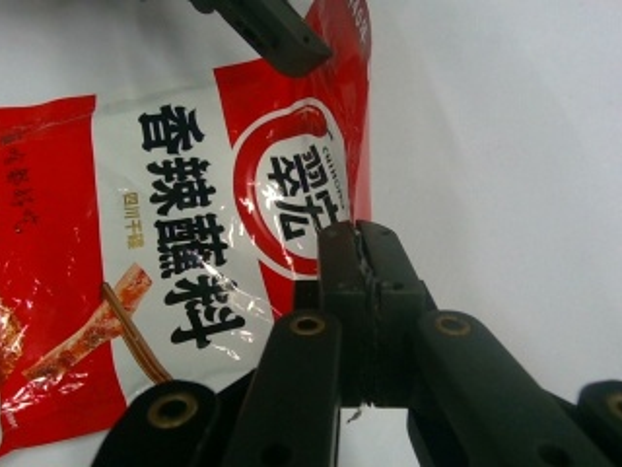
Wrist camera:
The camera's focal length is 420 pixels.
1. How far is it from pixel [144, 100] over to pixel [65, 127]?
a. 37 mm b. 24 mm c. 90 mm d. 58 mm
a
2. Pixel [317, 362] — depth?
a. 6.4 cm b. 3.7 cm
a
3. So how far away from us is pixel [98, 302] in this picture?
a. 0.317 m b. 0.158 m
b
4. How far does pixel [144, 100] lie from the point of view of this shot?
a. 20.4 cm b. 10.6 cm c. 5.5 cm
a
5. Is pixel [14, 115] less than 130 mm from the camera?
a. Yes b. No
b
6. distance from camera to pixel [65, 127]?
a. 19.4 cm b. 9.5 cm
a
